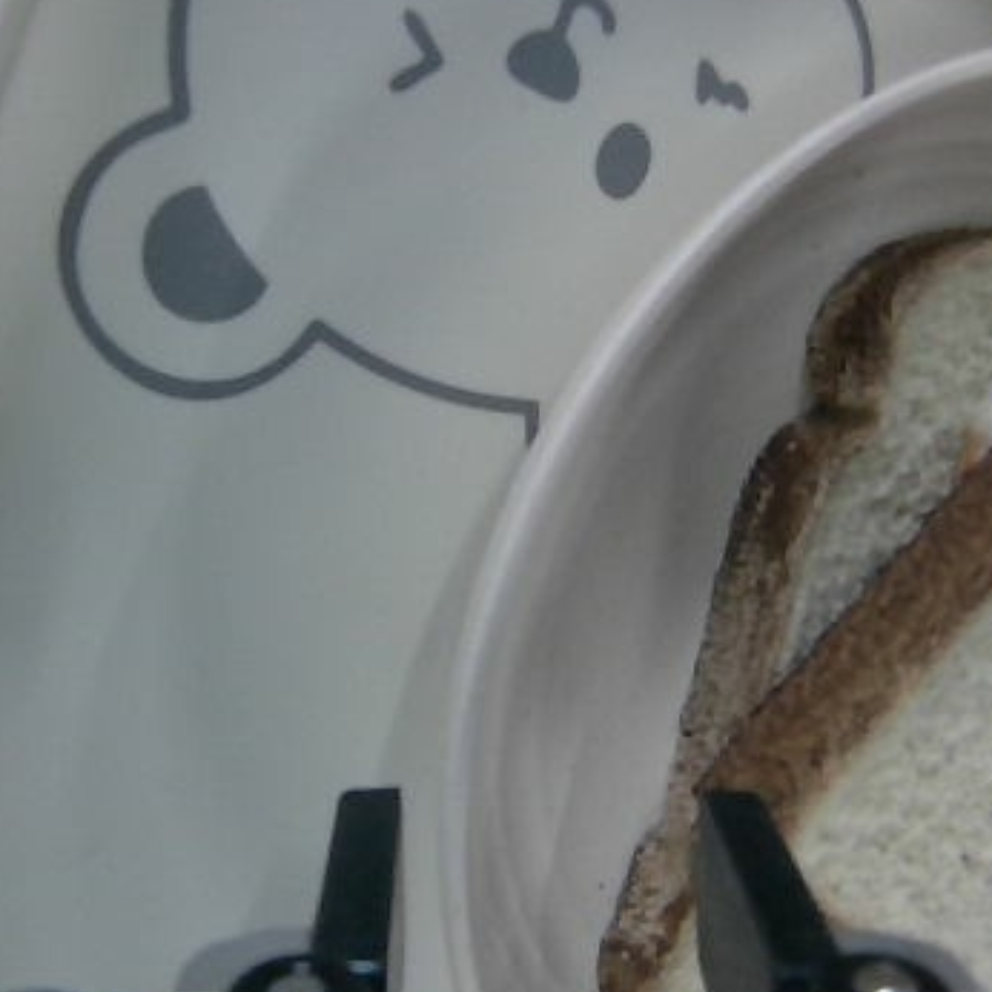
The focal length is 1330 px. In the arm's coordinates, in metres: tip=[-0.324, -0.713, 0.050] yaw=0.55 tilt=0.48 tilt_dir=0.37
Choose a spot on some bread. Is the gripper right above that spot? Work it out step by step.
Bread: at (913, 334)
Going straight down, the gripper lands at: (423, 759)
Error right in the image ≈ 0.054 m
Error up in the image ≈ 0.062 m
Image right, in the arm's axes = (cos(yaw), sin(yaw)) = (cos(0.55), sin(0.55)) = (0.853, 0.523)
Image up, in the arm's axes = (-sin(yaw), cos(yaw)) = (-0.523, 0.853)
Move = error right × image right + error up × image up = 0.054 × (0.853, 0.523) + 0.062 × (-0.523, 0.853) = (0.014, 0.081) m
New position = tip + move = (-0.324, -0.713) + (0.014, 0.081) = (-0.310, -0.632) m
Distance to move = √(0.014² + 0.081²) = 0.082 m
Lined up (within 0.02 m)? 0.082 ≥ 0.02, so no
